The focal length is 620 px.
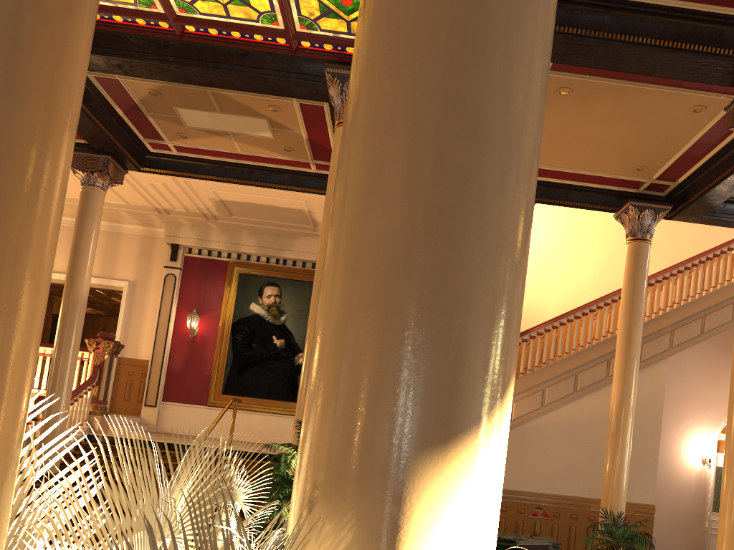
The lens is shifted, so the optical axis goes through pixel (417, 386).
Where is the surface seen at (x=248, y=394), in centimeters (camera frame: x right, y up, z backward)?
(-389, -19, -1446)

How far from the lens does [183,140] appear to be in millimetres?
9556

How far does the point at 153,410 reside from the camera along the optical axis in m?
14.3

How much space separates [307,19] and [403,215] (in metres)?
6.55

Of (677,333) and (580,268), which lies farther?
(580,268)

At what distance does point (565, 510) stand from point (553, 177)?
5.66 m

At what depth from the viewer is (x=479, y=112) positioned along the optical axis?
3.08ft

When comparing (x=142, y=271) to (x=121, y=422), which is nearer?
(x=121, y=422)

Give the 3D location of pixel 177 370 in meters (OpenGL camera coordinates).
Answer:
(-5.54, 0.36, -14.44)

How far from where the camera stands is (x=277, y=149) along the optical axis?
31.2 ft

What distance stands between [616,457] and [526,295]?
6995 mm

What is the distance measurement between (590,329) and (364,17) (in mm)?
10796

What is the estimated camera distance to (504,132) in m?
0.96

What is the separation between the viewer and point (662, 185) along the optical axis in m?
9.31

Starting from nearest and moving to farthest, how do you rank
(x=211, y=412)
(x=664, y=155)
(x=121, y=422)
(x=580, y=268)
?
(x=664, y=155) < (x=121, y=422) < (x=211, y=412) < (x=580, y=268)

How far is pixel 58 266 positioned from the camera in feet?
48.3

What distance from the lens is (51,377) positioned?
31.1ft

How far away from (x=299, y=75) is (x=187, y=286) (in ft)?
28.5

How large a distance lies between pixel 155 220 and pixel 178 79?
25.2 feet

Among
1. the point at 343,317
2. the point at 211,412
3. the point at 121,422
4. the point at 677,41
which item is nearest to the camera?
the point at 343,317

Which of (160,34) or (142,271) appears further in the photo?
(142,271)

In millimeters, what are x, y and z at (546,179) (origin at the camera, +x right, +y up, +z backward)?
(1943, 3149, -9492)

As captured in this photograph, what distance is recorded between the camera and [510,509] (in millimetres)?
11053
